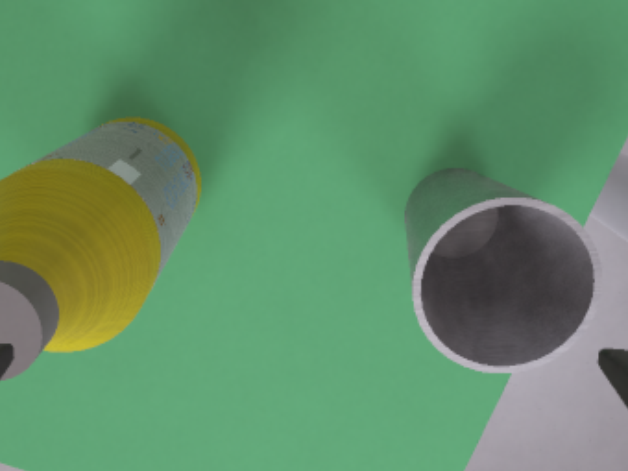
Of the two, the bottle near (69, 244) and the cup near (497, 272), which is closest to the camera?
The bottle

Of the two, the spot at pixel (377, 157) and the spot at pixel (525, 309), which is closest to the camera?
The spot at pixel (525, 309)

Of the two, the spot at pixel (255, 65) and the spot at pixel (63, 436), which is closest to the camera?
The spot at pixel (255, 65)

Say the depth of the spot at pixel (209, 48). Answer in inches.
12.6 inches

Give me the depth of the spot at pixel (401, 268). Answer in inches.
14.0 inches

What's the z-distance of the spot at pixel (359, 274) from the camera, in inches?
14.1 inches

